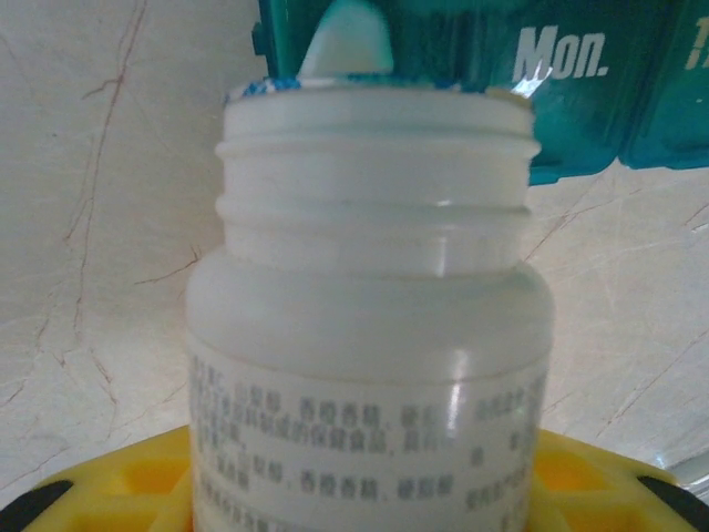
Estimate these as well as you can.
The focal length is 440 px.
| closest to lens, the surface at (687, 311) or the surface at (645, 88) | the surface at (645, 88) |
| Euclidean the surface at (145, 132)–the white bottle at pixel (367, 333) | 63 mm |
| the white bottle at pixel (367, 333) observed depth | 46 mm |
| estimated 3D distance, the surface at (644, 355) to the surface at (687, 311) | 20 mm |
